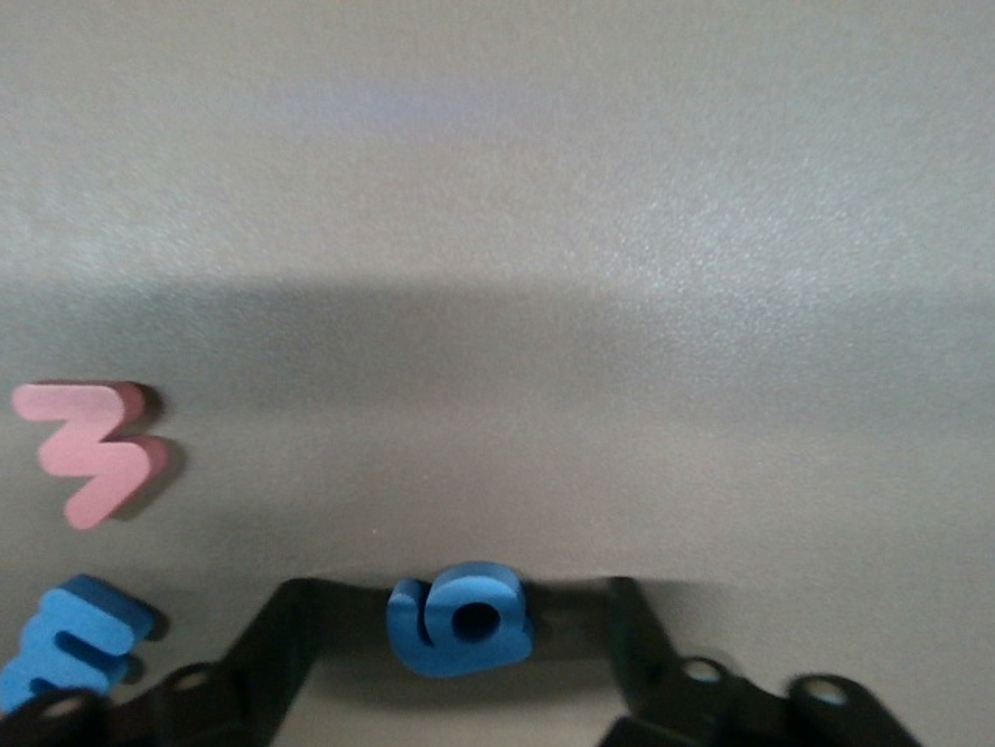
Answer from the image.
Hauling the small blue letter at 462,621 over to the pink letter at 94,448, which side of the small blue letter at 462,621 is the leading side, left or right?
left

After rotating the photo 90 degrees clockwise, is the pink letter at 94,448 lower or higher than the small blue letter at 462,621?
higher

